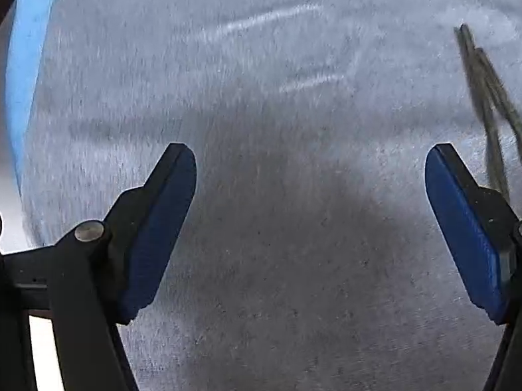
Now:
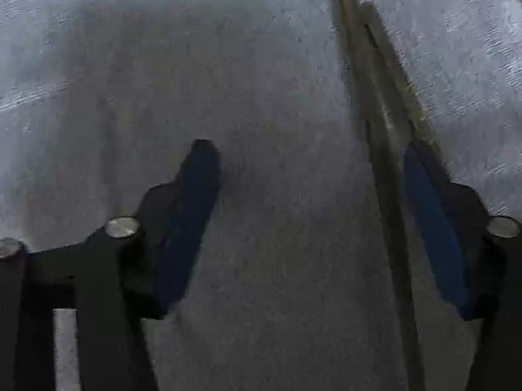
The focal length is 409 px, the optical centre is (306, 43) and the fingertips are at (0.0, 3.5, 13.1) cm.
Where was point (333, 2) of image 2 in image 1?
[461, 50]
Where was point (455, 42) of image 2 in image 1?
out of view
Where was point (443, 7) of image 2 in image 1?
[518, 53]
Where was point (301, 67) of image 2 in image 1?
[447, 80]
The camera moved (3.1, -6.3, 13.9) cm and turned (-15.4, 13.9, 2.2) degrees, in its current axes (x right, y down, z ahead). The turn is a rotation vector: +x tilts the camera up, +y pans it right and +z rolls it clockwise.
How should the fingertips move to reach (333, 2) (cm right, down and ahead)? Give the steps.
In image 1: (461, 50)
Lens distortion: small
Corrected for the turn = (461, 50) rotated by (15.4, -13.9, -2.2) degrees = (356, -64)
Parallax in y = -64 − 2 = -66 px
Pixels from centre = -64 − 43 = -107 px
Depth = (focal length × move down − pixels from centre × move ahead) ÷ parallax = (409 × (-6.3) − (-107) × 13.9) ÷ (-66) = (-2576.7 − (-1487.3)) ÷ (-66) = -1089.4 ÷ (-66) = 16.5 cm
Right of the camera = (x − centre x) × depth ÷ focal length = (333 − 306) × 16.5 ÷ 409 = 1.1 cm
Down from the camera = (y − centre y) × depth ÷ focal length = (2 − 43) × 16.5 ÷ 409 = -1.7 cm
Offset = (right, down, depth) − fingertips = (1.1, -1.7, 16.5) − (0.0, 3.5, 13.1) = (1.1, -5.2, 3.4) cm
Between the fingers? no
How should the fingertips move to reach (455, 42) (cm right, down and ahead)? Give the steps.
In image 1: out of view, so can't triangulate
Depth ≈ 16.4 cm
Right of the camera ≈ 6.2 cm
Down from the camera ≈ -0.1 cm
Offset = (right, down, depth) − fingertips = (6.2, -0.1, 16.4) − (0.0, 3.5, 13.1) = (6.2, -3.6, 3.3) cm
Between the fingers? no
